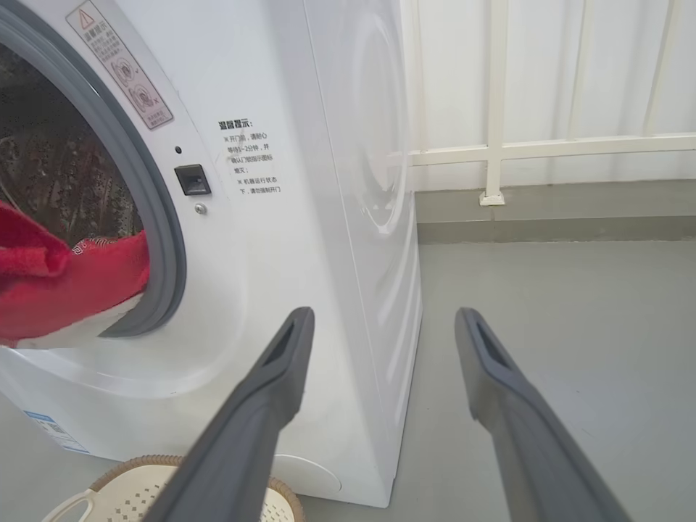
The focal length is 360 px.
Prompt: How far off is pixel (457, 243) from pixel (526, 184) in cm? A rough figure will do. Tell me briefly.
Response: roughly 31 cm

Prompt: Estimate how far from the lens pixel (284, 103) is. Answer in cm. A rough figure will do. Answer in a sentence.
Response: That's 20 cm.

Prompt: Pixel (254, 177) vs pixel (682, 206): is the first one farther from the camera?
Response: No

Prompt: distance from camera to pixel (457, 243) in cm? A rough figure will do. Tell me briefly.
Response: Looks like 99 cm.

Prompt: what is distance between pixel (536, 501) and pixel (254, 177)
Answer in cm. A rough figure will do. Tell me briefly.
Response: Estimated: 21 cm.

